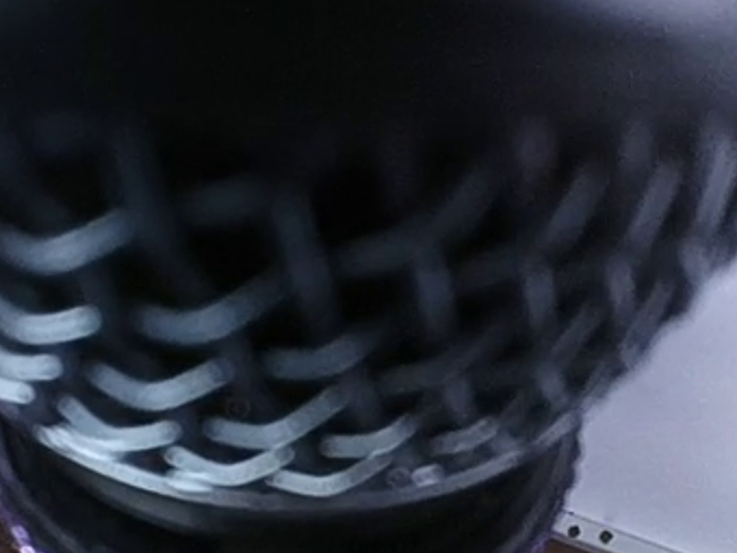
pixel (148,358) compared to pixel (718,536), nearer:
Pixel (148,358)
front-most of pixel (35,389), pixel (603,510):
Pixel (35,389)
less depth (pixel (690,517) vs pixel (63,387)):
Pixel (63,387)
